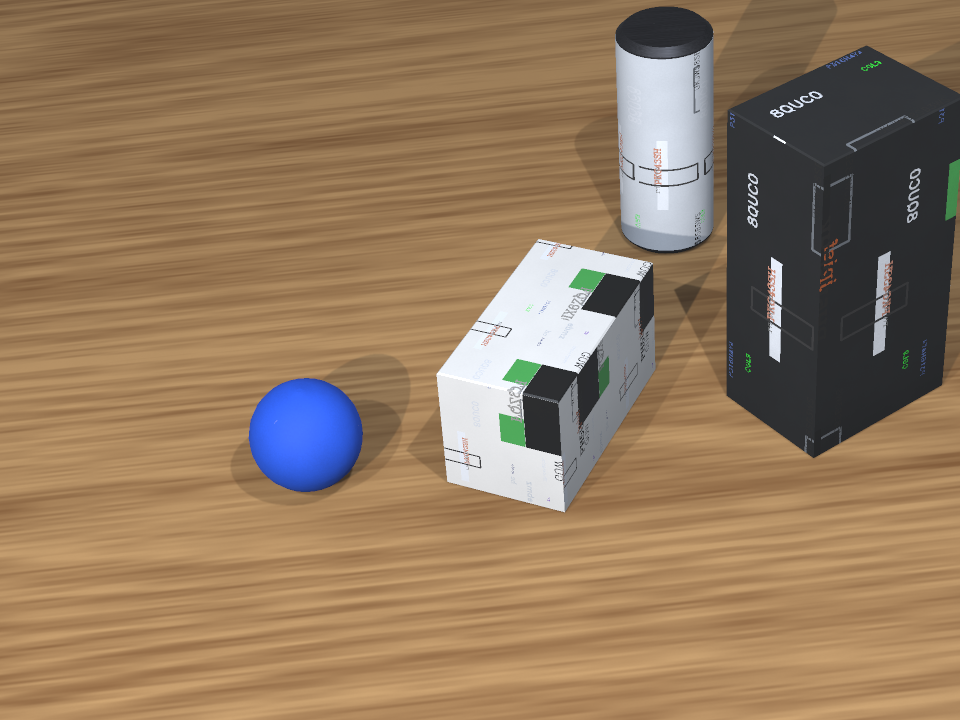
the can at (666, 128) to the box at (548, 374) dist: 0.20 m
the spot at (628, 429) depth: 1.10 m
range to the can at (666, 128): 1.17 m
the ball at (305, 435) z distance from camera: 1.04 m
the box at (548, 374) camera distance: 1.03 m
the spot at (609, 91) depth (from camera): 1.37 m
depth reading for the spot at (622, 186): 1.21 m
